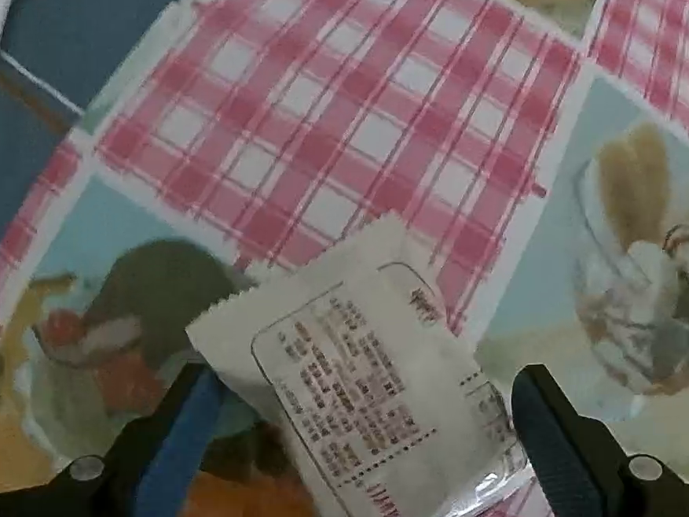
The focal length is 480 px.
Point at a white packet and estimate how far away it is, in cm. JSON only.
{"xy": [401, 441], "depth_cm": 10.5}
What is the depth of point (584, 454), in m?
0.074
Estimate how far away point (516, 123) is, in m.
0.149
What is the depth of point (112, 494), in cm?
6.5
